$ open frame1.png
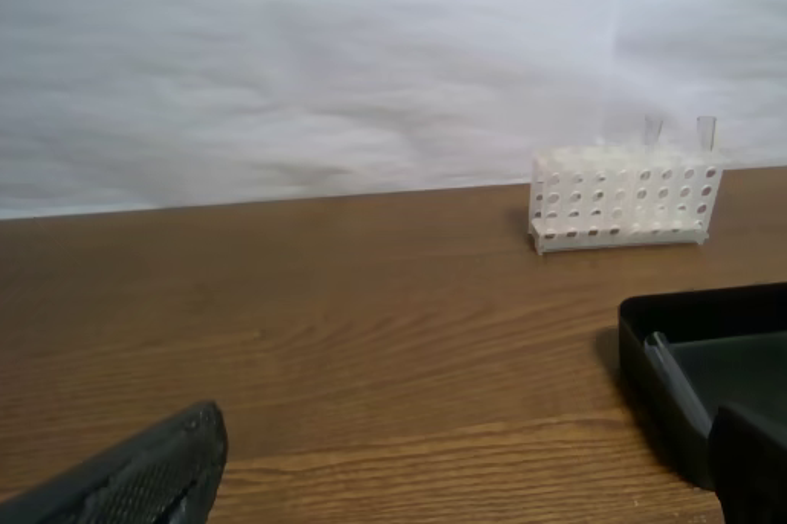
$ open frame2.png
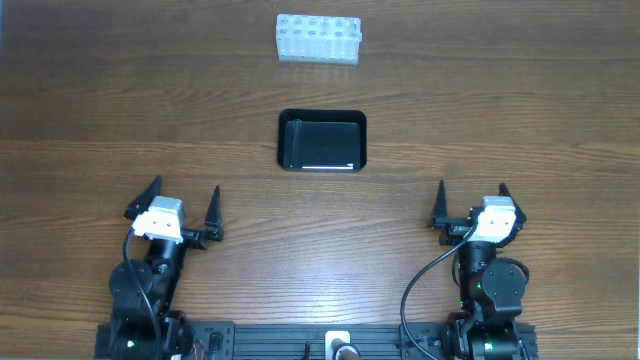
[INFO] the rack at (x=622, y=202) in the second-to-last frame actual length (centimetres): 18.8
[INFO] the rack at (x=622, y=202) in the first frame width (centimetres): 10.0
